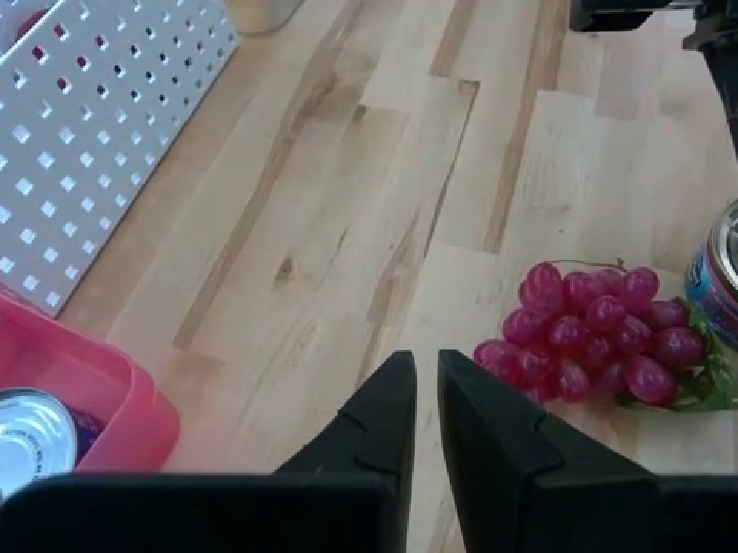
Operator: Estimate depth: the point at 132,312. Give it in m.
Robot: 0.315m from the camera.
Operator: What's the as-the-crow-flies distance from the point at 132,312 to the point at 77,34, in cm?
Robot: Close to 16.6cm.
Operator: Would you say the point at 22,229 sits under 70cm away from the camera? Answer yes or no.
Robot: yes
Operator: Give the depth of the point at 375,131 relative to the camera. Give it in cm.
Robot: The depth is 37.3cm.
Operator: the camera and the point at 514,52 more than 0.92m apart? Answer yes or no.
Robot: no
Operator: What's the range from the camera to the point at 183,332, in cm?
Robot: Roughly 30.4cm from the viewpoint.
